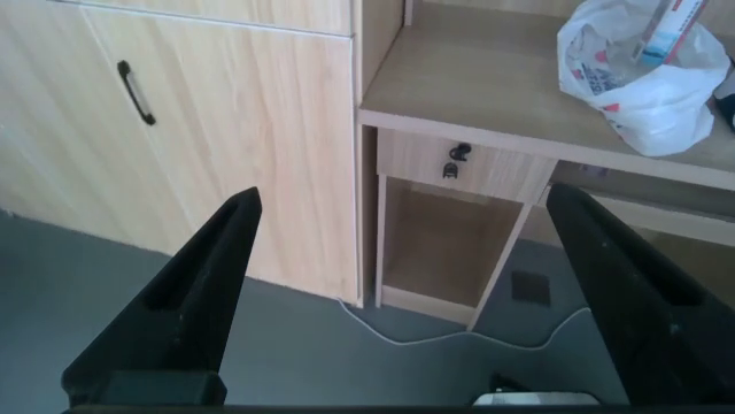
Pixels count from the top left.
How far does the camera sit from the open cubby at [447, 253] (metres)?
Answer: 1.072
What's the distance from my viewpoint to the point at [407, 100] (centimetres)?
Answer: 61.2
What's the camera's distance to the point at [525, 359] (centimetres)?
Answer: 100.6
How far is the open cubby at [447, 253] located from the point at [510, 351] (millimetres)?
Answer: 306
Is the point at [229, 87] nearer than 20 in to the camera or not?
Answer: No.
